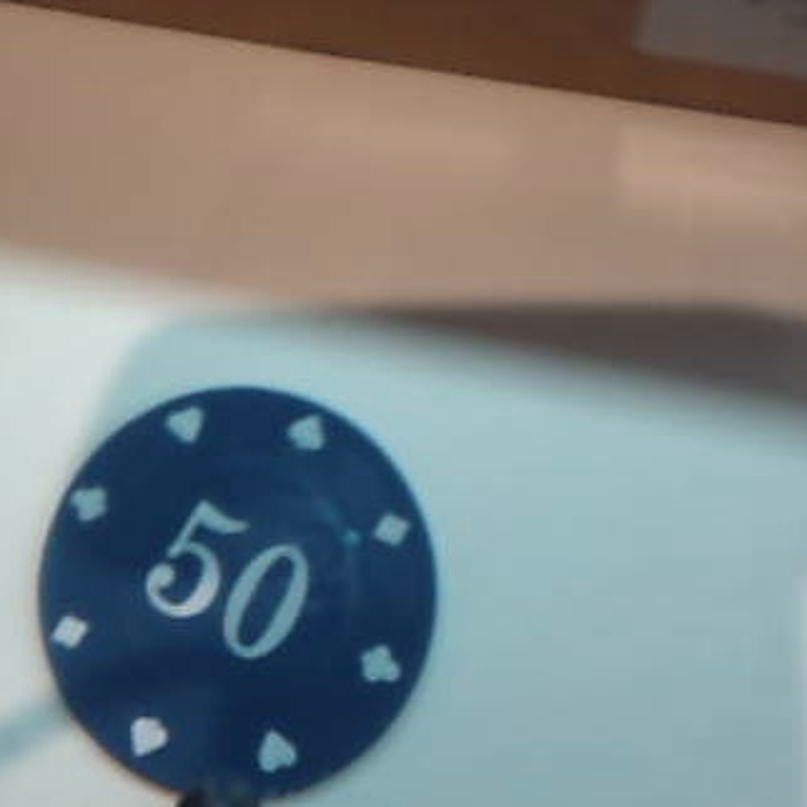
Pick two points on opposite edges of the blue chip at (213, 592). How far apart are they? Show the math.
True span: about 3.9 cm
Endpoints: (41, 592), (434, 592)
Span in the image = 434 - 41 = 393 px
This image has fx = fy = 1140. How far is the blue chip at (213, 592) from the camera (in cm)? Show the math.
Depth = focal length * true span / span in the image = 1140 * 3.9 / 393 = 11.3 cm
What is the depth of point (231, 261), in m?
0.118
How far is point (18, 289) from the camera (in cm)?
12.1
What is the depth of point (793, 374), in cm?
10.8
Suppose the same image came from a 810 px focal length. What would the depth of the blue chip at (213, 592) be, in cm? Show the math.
Depth = focal length * true span / span in the image = 810 * 3.9 / 393 = 8.0 cm
